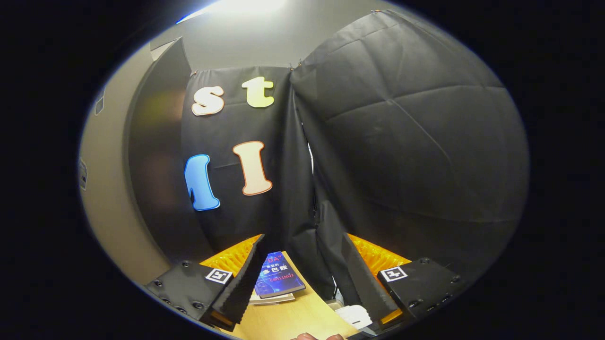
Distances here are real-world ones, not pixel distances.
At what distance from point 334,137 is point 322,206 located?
43.0 centimetres

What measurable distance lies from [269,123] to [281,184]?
39.9 centimetres

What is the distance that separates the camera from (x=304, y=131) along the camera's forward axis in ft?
2.648

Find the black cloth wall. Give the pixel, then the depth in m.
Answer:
(402, 141), 0.332 m

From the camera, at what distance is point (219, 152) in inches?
26.40

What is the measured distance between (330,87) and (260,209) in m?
0.764

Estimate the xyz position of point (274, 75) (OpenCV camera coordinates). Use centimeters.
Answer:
(-19.7, -74.2, 79.6)

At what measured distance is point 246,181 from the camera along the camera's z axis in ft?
2.446

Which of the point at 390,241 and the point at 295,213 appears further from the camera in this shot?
the point at 295,213

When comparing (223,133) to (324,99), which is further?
(223,133)

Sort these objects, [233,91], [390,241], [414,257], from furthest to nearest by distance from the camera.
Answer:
[233,91], [390,241], [414,257]

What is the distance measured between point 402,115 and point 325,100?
353 millimetres

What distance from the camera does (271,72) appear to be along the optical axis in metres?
0.787

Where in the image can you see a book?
[276, 276]

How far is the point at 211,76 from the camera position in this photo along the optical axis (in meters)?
0.599

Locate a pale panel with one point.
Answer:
(106, 203)

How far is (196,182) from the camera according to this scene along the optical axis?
0.579m

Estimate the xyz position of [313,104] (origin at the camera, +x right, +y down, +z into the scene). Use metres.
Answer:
(0.044, -0.377, 0.654)

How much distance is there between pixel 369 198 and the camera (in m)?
0.497

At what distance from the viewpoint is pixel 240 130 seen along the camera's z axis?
72.6cm
